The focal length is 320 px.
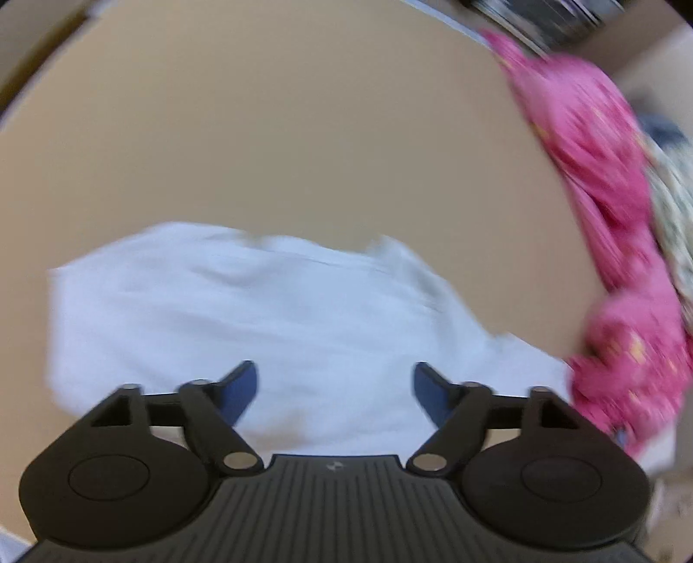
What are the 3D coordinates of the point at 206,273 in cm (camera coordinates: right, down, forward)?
(-14.5, -1.9, 33.9)

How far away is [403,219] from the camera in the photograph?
1.620 ft

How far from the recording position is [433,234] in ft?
1.67

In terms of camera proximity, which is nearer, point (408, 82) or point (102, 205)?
point (102, 205)

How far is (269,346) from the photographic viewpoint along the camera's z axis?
1.119ft

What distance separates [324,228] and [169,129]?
281 mm

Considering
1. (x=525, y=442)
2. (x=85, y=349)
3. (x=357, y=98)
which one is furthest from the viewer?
(x=357, y=98)

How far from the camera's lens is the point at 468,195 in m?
0.58

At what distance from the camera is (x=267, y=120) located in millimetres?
452

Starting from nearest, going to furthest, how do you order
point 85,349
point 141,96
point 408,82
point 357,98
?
point 85,349, point 141,96, point 357,98, point 408,82

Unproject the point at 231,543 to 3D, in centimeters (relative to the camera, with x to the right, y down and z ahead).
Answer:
(-1.7, 4.0, 3.7)

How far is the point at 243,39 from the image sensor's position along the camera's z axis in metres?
0.49

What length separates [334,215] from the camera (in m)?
0.45

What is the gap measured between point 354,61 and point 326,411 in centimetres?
68.3

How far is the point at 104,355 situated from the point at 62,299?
0.09 metres

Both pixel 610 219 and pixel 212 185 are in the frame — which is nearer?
pixel 212 185

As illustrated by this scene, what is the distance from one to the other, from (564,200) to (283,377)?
94.7 cm

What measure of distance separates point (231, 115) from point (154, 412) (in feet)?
1.57

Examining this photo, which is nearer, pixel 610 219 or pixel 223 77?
pixel 223 77

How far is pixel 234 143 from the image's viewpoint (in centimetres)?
42.0

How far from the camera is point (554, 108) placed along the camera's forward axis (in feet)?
2.40

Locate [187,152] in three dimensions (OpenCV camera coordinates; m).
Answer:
(-0.211, -0.193, 0.389)

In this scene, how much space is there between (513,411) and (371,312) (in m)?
0.32
